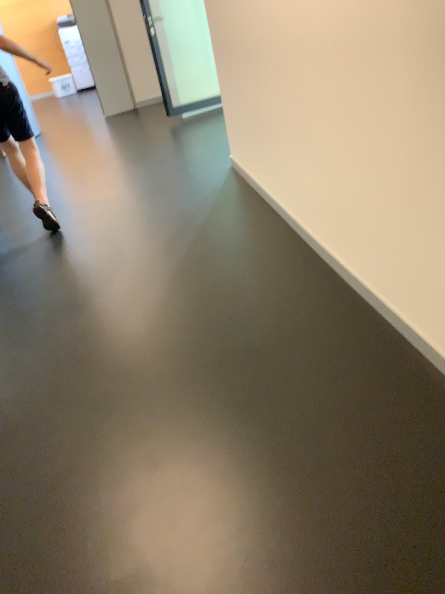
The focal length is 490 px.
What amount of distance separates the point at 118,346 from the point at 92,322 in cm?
29

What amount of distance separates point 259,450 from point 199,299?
1.04 metres

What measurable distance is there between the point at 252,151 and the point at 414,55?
198 cm

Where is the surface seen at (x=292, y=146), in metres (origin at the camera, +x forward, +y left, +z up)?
(2.63, -0.37, 0.79)

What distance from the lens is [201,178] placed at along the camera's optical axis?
13.4ft

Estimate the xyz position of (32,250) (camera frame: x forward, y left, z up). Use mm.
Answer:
(3516, 1357, 318)

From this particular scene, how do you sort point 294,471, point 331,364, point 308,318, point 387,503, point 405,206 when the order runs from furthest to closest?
point 308,318
point 331,364
point 405,206
point 294,471
point 387,503

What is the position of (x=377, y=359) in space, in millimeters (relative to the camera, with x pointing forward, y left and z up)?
(1977, -617, -257)

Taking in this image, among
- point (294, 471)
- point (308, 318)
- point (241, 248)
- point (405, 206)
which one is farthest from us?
point (241, 248)

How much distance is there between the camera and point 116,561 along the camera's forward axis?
147 cm

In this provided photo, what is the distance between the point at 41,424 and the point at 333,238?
62.0 inches

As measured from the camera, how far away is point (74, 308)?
8.97ft

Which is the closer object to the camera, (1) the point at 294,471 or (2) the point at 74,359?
(1) the point at 294,471

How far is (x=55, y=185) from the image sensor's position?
464cm

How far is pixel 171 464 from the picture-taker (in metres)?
1.74

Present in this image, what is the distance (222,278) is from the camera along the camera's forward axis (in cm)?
271

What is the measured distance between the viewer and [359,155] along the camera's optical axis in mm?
1970

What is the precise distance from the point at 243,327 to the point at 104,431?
0.78 m

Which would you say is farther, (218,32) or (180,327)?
(218,32)

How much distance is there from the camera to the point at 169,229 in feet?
11.0

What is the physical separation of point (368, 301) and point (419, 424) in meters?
0.70

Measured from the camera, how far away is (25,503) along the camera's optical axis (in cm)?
172

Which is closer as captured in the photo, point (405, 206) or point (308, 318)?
point (405, 206)
